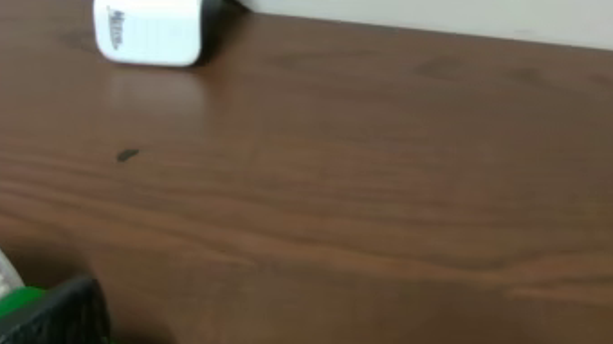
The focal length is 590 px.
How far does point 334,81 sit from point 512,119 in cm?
15.3

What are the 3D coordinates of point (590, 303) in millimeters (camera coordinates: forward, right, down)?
(304, 153, 71)

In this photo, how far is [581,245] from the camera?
1.111 ft

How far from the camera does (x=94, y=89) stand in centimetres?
48.5

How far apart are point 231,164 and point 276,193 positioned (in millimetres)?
44

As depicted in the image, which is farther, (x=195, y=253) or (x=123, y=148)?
(x=123, y=148)

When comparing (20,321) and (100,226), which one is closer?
(20,321)

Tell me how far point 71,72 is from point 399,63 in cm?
27.8

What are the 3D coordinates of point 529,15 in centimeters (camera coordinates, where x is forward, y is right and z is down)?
(55.4, 22.4, -15.8)

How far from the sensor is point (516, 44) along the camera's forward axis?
56.9 cm

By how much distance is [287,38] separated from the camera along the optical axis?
56.7 centimetres

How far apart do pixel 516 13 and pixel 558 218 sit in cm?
27.9

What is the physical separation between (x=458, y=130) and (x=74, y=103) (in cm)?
29.2

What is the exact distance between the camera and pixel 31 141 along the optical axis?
42.8cm

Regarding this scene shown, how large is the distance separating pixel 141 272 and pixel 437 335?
6.21 inches

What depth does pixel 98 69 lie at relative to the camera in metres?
0.51

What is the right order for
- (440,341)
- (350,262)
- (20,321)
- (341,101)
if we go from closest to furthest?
(20,321)
(440,341)
(350,262)
(341,101)

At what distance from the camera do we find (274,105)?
1.531 ft

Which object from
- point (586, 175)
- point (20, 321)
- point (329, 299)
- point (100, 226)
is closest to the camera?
point (20, 321)

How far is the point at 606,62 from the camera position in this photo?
0.54 meters

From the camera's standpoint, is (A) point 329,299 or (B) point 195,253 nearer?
(A) point 329,299

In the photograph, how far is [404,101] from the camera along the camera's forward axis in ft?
1.55

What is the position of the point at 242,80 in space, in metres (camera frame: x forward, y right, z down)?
(0.499, -0.052, -0.078)
